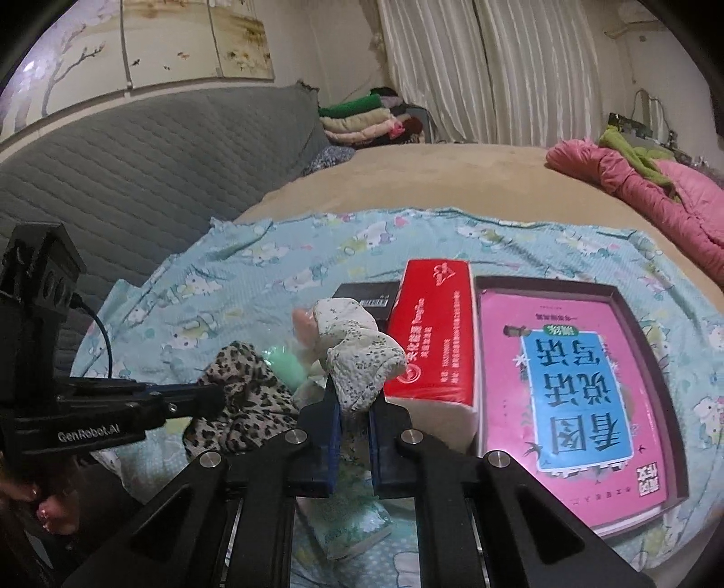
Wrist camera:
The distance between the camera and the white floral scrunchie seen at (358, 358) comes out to 10.1 cm.
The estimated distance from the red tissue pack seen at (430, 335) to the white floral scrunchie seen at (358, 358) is 11.6 cm.
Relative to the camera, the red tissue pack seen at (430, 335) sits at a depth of 20.3 cm.
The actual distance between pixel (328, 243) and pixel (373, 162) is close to 84.2 cm.
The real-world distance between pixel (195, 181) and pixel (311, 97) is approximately 129.6 cm.
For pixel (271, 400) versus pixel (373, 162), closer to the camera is pixel (271, 400).
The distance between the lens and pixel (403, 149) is 138.8 cm.
